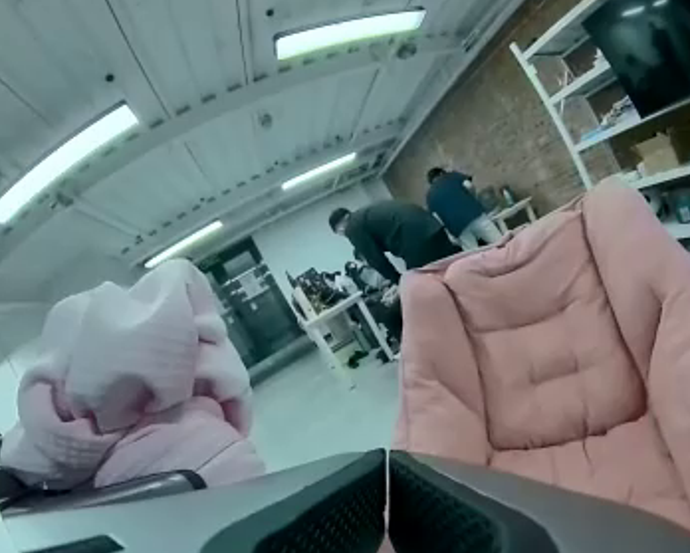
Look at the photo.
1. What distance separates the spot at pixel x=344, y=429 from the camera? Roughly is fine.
Approximately 2.11 m.
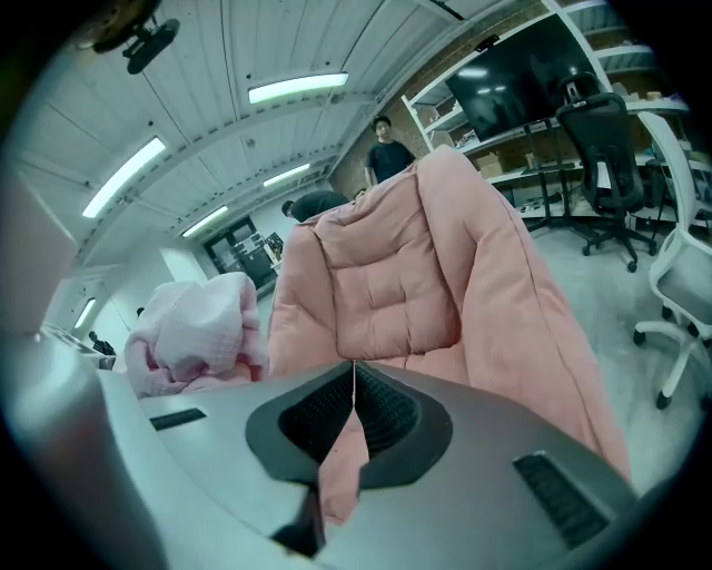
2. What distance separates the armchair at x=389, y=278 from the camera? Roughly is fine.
Approximately 0.46 m.
